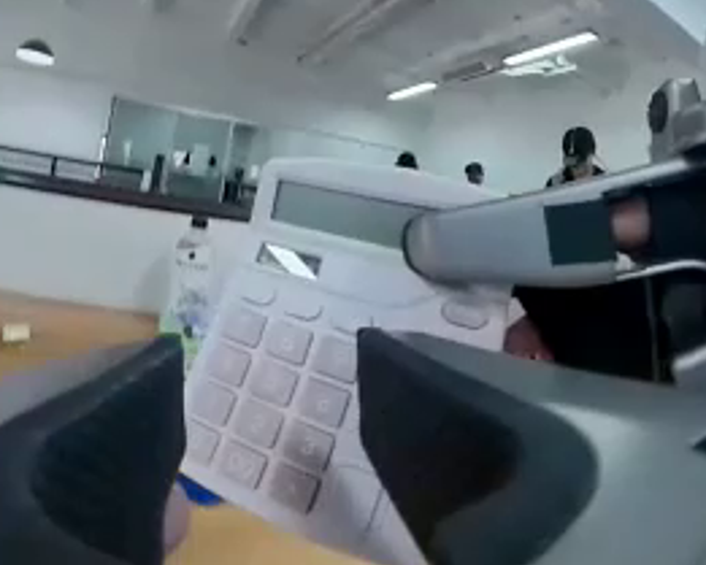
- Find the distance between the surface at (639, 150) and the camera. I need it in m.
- 3.8 m or so.
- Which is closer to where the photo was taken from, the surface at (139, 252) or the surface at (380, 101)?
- The surface at (139, 252), by the look of it.
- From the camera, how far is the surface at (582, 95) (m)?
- The surface at (582, 95) sits about 4.2 m away.
